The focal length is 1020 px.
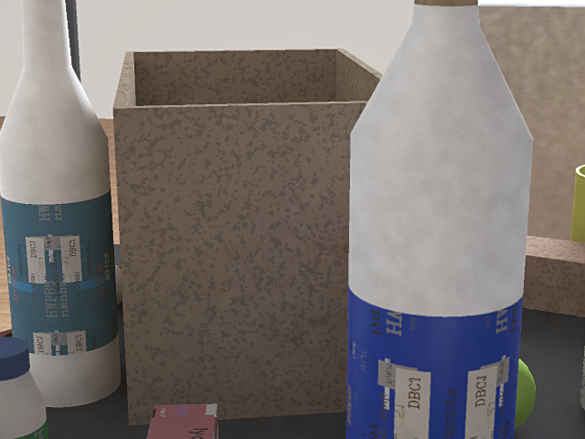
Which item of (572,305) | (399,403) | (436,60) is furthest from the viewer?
(572,305)

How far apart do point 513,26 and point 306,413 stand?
1.305 meters

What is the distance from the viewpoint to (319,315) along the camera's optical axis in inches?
27.38

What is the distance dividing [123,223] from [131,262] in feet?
0.087

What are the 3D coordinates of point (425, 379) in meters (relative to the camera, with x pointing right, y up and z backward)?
(0.063, -0.076, -0.484)

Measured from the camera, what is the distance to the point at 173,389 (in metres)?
0.697

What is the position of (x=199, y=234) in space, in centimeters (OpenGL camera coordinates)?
(-6.1, -1.0, -66.9)

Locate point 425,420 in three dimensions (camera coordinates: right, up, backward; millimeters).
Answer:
(64, -97, -490)

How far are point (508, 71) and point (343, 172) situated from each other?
1.290m

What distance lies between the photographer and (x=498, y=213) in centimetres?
46.7

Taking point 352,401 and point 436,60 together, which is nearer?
point 436,60

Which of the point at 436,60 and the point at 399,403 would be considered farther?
the point at 399,403

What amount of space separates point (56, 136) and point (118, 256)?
391 mm

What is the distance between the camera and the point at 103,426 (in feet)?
2.291

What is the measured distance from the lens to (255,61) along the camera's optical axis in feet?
3.067

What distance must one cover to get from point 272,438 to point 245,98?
370 mm

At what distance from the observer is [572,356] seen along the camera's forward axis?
2.656 feet

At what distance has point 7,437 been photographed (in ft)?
1.794

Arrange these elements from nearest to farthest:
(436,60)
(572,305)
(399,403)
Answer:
(436,60) < (399,403) < (572,305)

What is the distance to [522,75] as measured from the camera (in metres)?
1.880

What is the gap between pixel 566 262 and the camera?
2.894 feet

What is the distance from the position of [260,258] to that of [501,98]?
25.5cm
